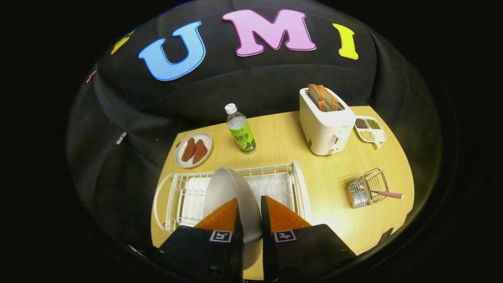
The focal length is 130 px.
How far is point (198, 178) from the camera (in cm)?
42.0
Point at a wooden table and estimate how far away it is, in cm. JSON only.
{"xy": [330, 204], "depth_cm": 29.2}
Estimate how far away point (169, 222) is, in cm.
26.6
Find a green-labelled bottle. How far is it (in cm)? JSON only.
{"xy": [241, 129], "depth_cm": 36.4}
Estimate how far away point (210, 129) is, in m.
0.626
